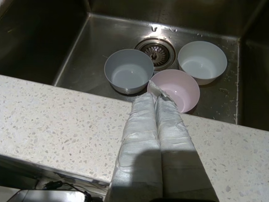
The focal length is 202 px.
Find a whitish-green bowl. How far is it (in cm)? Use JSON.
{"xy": [203, 60], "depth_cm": 53.5}
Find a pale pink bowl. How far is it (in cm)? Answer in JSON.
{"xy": [178, 88], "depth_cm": 48.9}
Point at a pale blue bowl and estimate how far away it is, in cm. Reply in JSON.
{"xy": [129, 70], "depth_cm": 53.0}
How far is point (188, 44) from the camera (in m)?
0.529
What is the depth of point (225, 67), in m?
0.503
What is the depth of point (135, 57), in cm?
52.1
